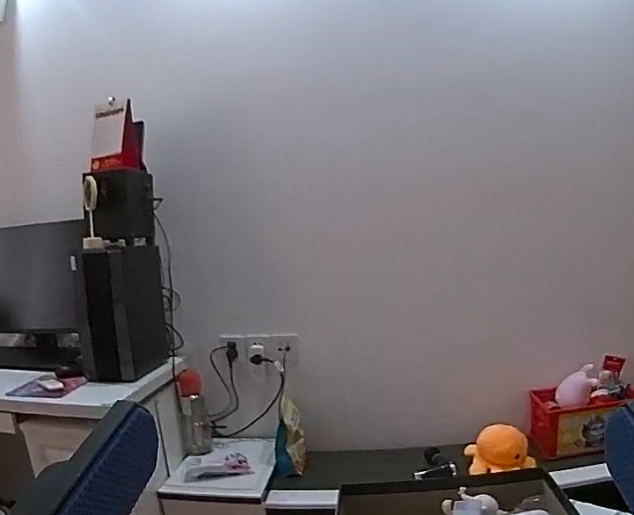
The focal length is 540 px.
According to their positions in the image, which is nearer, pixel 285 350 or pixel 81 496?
pixel 81 496

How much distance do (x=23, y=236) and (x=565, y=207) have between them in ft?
5.82

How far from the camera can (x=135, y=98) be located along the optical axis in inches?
68.21

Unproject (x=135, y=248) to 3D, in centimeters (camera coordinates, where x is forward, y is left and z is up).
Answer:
(148.4, 51.7, 2.5)

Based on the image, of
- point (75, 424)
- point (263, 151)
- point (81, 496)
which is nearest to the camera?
point (81, 496)

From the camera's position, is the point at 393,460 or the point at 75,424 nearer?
the point at 75,424

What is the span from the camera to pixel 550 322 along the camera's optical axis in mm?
1605

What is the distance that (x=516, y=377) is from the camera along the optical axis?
1.62m

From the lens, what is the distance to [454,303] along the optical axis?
1.63 metres

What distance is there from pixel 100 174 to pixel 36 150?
567 mm

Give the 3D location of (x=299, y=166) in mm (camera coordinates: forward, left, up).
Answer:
(1675, 57, 283)

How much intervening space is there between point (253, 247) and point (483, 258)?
2.349 ft

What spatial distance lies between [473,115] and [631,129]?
0.56 m

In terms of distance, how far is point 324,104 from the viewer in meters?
1.67

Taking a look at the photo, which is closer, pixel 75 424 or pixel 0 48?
pixel 75 424

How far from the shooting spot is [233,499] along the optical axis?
132.0 centimetres

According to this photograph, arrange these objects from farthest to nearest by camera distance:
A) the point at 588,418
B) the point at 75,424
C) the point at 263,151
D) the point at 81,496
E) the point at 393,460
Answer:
1. the point at 263,151
2. the point at 393,460
3. the point at 588,418
4. the point at 75,424
5. the point at 81,496

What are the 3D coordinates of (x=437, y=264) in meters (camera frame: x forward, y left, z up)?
(1.637, -0.369, -0.021)

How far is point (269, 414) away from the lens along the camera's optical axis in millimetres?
1678

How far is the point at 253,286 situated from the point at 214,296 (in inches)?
5.34

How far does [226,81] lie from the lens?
1.70 meters

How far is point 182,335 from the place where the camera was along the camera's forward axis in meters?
1.72

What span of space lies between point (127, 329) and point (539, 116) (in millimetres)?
1400
